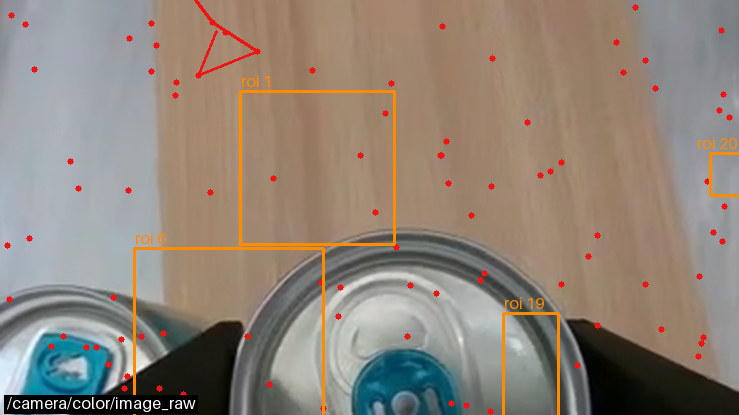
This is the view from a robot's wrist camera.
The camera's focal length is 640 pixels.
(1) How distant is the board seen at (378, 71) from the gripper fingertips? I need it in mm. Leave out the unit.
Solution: 173
